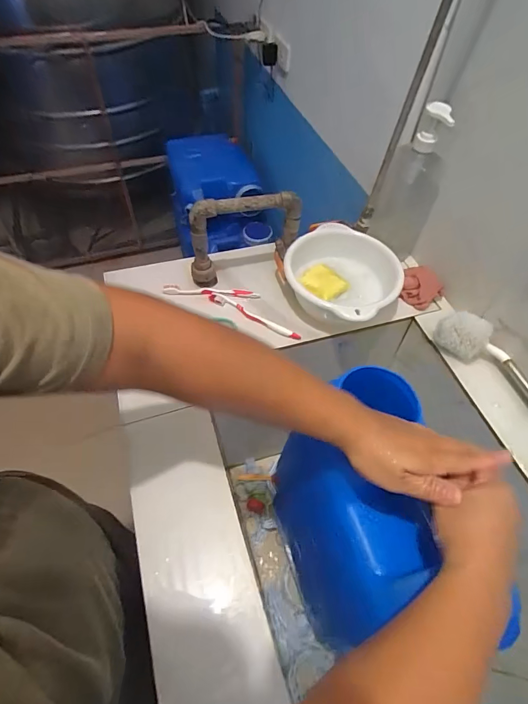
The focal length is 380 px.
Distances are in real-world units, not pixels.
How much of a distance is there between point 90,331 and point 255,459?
723 millimetres

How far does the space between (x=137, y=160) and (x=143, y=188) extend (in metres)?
0.15

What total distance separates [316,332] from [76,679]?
54.1 centimetres

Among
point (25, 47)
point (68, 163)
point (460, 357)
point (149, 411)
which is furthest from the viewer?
point (68, 163)

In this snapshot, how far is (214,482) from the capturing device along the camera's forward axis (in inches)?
20.60

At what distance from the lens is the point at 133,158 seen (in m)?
1.64

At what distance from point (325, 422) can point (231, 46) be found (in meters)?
1.55

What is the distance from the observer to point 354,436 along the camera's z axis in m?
0.39

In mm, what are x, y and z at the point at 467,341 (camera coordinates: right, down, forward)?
(332, -18, 619)

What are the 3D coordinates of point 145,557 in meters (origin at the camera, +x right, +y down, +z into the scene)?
(-0.150, 0.260, 0.479)

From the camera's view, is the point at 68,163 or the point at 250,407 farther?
the point at 68,163

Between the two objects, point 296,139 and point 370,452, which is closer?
point 370,452

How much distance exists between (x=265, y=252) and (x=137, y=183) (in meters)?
1.29

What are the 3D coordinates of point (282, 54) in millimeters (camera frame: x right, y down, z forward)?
(58, -936, 1191)

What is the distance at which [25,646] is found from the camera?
0.27 m

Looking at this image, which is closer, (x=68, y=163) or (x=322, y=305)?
(x=322, y=305)

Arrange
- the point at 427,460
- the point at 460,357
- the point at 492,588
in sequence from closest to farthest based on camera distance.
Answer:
the point at 492,588 < the point at 427,460 < the point at 460,357

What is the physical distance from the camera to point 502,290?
0.62m

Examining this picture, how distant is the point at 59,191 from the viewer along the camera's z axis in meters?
1.67

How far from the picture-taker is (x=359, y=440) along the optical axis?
38.7cm

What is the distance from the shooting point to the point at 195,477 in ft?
1.72

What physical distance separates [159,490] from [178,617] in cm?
14.8

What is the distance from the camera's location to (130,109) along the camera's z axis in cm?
159.7
